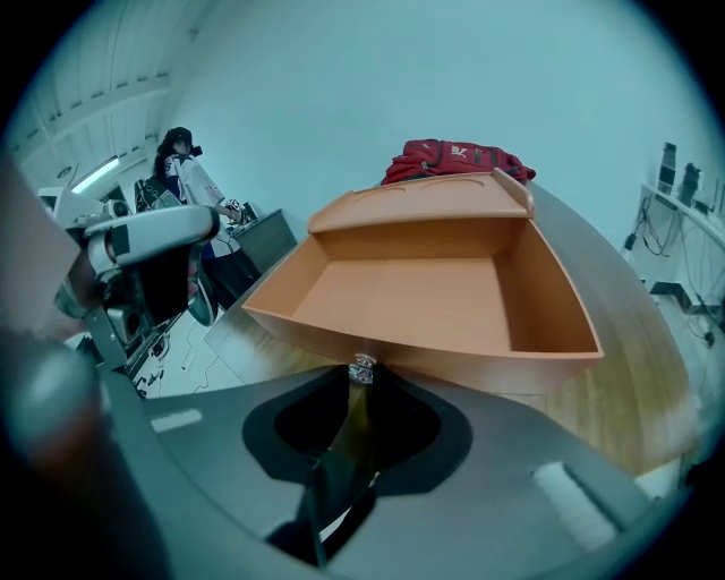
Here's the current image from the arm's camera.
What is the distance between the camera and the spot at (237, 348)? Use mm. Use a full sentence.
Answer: Relative to the camera, the spot at (237, 348) sits at a depth of 187 millimetres.
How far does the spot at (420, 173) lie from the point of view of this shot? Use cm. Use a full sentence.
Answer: The spot at (420, 173) appears at a camera distance of 44.3 centimetres.
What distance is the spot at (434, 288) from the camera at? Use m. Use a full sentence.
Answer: The depth of the spot at (434, 288) is 0.153 metres.
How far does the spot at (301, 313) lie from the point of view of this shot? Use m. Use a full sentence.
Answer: The spot at (301, 313) has a depth from the camera of 0.192 metres.
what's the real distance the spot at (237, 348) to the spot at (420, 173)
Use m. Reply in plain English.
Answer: Straight-line distance, the spot at (237, 348) to the spot at (420, 173): 0.595 metres.
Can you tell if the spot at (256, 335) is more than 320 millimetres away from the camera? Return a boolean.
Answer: false
